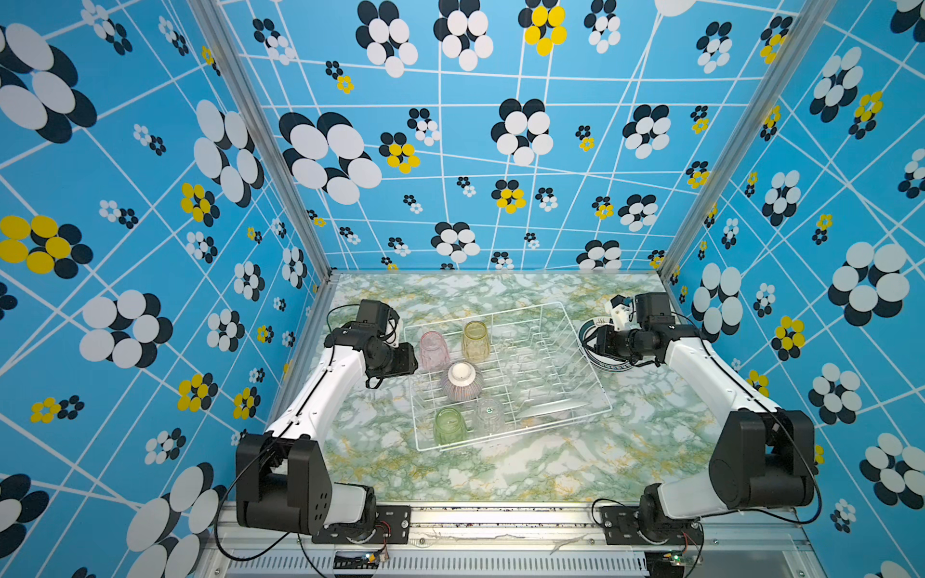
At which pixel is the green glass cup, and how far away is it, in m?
(449, 424), 0.787 m
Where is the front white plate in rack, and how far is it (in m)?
(551, 408), 0.762 m
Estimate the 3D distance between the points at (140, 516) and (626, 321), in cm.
97.6
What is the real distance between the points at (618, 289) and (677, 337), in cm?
59.1
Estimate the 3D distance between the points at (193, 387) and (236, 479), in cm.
38.7
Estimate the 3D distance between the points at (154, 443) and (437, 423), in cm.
50.5
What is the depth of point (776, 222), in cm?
81.1
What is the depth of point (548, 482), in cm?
81.0
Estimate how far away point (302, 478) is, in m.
0.410
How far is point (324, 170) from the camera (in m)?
0.982
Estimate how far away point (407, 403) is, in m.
0.927
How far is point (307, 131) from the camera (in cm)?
89.5
